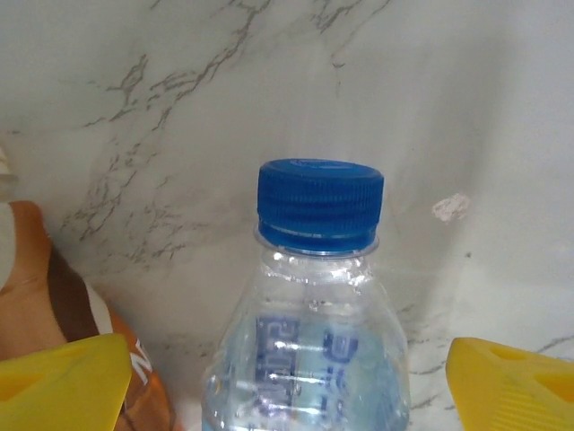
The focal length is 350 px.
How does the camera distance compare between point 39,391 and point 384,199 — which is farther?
point 384,199

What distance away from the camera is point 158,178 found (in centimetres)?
12.4

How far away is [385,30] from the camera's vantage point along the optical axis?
0.345 ft

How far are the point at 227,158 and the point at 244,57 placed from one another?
33 mm

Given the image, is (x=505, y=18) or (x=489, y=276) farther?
(x=489, y=276)

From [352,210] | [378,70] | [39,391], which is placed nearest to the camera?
[39,391]

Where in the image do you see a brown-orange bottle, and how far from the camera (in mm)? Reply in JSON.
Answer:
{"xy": [54, 296], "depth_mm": 107}

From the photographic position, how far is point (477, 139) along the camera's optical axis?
0.11 metres

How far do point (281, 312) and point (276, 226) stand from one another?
38 millimetres

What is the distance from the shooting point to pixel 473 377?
82mm

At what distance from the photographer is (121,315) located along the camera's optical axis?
5.62 inches

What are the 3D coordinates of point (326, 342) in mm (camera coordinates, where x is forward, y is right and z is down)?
(107, 12, 38)

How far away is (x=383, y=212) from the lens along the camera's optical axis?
12.2cm

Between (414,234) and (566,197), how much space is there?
0.165 feet

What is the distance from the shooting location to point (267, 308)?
116 millimetres

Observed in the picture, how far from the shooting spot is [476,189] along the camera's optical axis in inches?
4.62

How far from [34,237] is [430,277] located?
0.443 ft

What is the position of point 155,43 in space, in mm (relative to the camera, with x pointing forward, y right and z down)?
(111, -41, -55)
